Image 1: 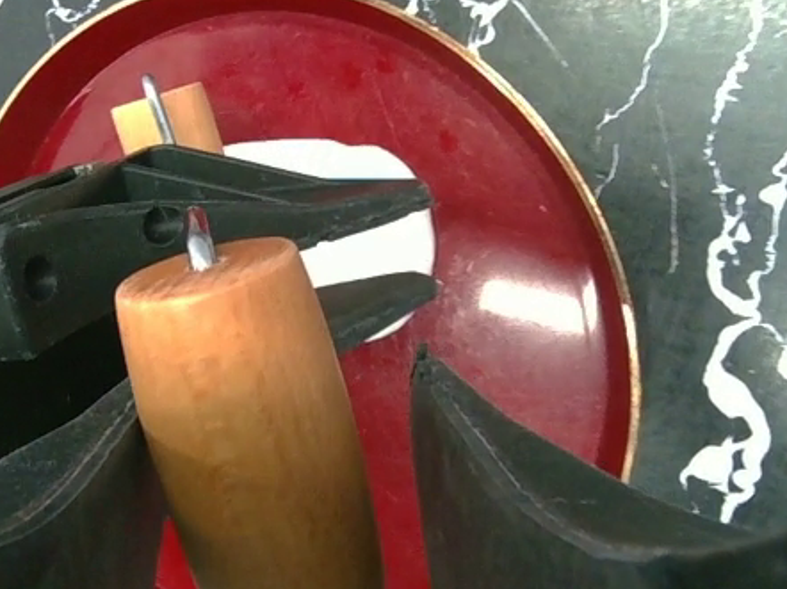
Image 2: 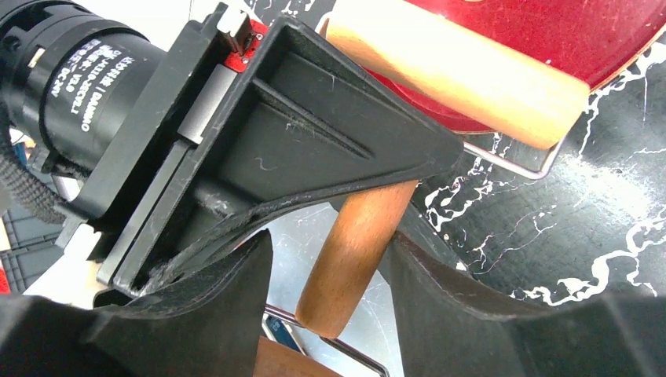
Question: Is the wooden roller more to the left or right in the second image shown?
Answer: Right.

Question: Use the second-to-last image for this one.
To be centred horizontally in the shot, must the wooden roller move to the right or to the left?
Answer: Right.

